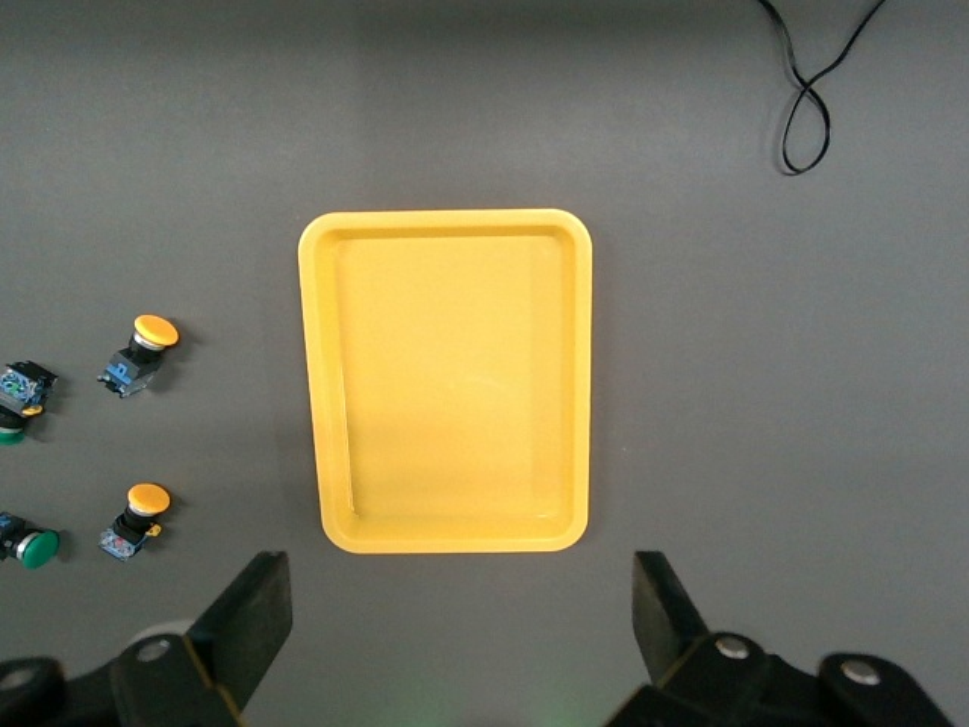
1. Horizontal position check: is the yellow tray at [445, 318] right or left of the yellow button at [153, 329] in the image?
right
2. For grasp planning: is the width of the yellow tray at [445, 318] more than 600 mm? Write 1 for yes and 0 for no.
0
